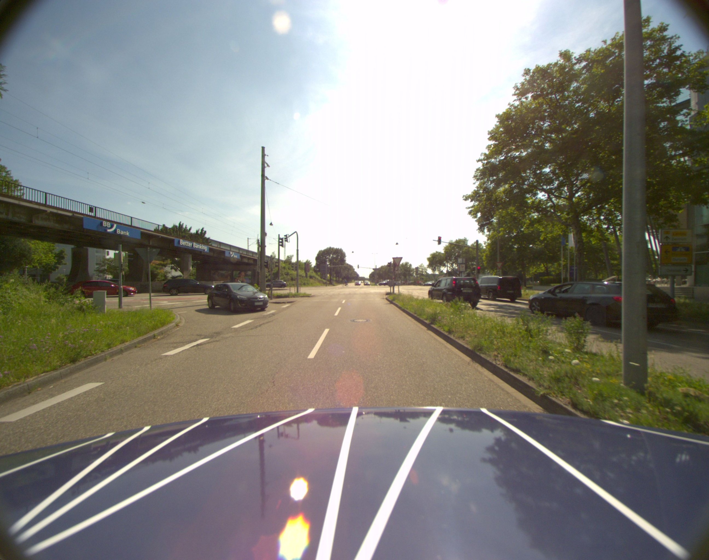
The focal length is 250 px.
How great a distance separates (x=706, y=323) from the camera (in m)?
9.28

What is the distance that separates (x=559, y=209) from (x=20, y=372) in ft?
78.7

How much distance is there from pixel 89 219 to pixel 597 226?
1550 inches

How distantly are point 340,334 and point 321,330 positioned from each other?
100 centimetres

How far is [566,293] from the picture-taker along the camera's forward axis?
993 cm

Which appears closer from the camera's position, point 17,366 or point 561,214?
point 17,366

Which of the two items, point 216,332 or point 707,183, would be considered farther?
point 707,183

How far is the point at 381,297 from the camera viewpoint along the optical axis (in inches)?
864

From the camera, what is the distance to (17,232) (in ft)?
63.0

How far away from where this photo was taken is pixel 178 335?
26.8ft

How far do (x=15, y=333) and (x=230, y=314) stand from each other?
6364 mm

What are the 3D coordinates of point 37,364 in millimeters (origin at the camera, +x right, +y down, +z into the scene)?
(-5446, 1396, 4265)

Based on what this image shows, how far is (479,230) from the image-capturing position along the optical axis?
2075cm

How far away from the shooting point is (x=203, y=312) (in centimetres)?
1349

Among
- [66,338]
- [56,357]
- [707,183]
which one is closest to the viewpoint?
[56,357]

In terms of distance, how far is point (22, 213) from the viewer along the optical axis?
16570 millimetres

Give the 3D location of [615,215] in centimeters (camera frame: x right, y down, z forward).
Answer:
(1864, -483, 1787)

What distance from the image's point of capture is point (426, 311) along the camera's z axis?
10508mm

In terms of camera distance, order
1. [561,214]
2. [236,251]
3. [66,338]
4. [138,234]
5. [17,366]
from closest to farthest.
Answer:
[17,366], [66,338], [561,214], [138,234], [236,251]

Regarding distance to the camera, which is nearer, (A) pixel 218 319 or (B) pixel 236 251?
(A) pixel 218 319

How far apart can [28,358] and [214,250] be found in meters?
38.7

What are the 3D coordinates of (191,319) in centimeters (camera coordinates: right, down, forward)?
(-733, 165, 1111)

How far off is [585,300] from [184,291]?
29258 mm
